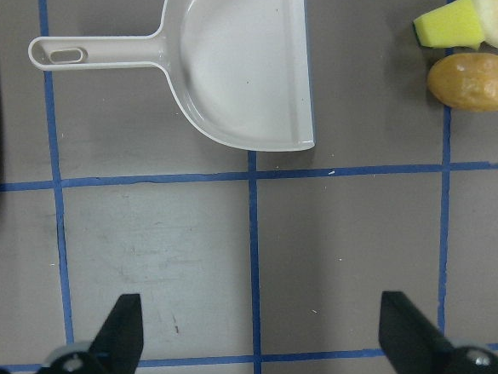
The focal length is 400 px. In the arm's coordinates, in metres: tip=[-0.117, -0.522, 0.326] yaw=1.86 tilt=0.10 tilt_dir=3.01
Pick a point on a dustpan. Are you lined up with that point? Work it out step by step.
Dustpan: at (243, 71)
Where the gripper would land: (237, 198)
Offset right in the picture ≈ 0.009 m
Offset up in the picture ≈ 0.151 m
Picture right, in the arm's axes = (cos(yaw), sin(yaw)) = (cos(1.86), sin(1.86)) = (-0.285, 0.958)
Picture up, in the arm's axes = (-sin(yaw), cos(yaw)) = (-0.958, -0.285)
Move = offset right × picture right + offset up × picture up = 0.009 × (-0.285, 0.958) + 0.151 × (-0.958, -0.285) = (-0.147, -0.034) m
Goal = tip + move = (-0.117, -0.522) + (-0.147, -0.034) = (-0.264, -0.556) m
Length of the move = √((-0.147)² + (-0.034)²) = 0.151 m
Lined up (within 0.02 m)? 0.151 ≥ 0.02, so no
